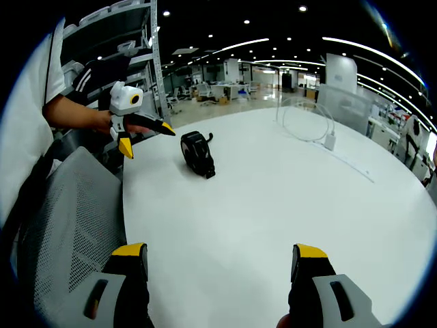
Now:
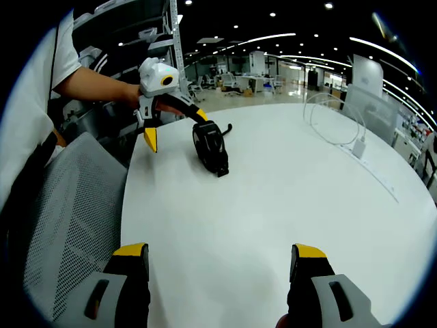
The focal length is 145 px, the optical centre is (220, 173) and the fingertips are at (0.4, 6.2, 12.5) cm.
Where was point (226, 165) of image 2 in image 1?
[212, 168]
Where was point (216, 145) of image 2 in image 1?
[203, 152]
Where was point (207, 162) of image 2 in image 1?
[196, 166]
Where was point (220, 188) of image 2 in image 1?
[208, 189]
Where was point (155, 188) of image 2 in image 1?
[150, 195]
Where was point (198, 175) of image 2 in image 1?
[188, 179]
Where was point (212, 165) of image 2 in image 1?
[200, 169]
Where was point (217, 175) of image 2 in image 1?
[205, 177]
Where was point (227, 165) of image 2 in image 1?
[214, 168]
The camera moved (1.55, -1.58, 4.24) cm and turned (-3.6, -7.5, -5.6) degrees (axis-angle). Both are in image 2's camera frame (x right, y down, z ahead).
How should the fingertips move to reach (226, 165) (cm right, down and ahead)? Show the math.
Same point in image 1: (212, 168)
Lens distortion: small
Corrected for the turn = (212, 168) rotated by (3.6, 7.5, 5.6) degrees = (232, 159)
Shift in x = 232 − 226 = 6 px, too small to triangulate
Depth ≈ 27.6 cm
Right of the camera = (x − centre x) × depth / focal length = (226 − 220) × 27.6 / 145 = 1.1 cm
Down from the camera = (y − centre y) × depth / focal length = (165 − 173) × 27.6 / 145 = -1.5 cm
From the fingertips = (right, down, depth) − fingertips = (1.1, -1.5, 27.6) − (0.4, 6.2, 12.5) = (0.7, -7.7, 15.1) cm
Between the fingers? no
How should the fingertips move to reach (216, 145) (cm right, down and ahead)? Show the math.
Same point in image 1: (203, 152)
Lens distortion: small
Corrected for the turn = (203, 152) rotated by (3.6, 7.5, 5.6) degrees = (225, 142)
Shift in x = 225 − 216 = 9 px, too small to triangulate
Depth ≈ 25.6 cm
Right of the camera = (x − centre x) × depth / focal length = (216 − 220) × 25.6 / 145 = -0.7 cm
Down from the camera = (y − centre y) × depth / focal length = (145 − 173) × 25.6 / 145 = -4.9 cm
From the fingertips = (right, down, depth) − fingertips = (-0.7, -4.9, 25.6) − (0.4, 6.2, 12.5) = (-1.1, -11.1, 13.1) cm
Between the fingers? no
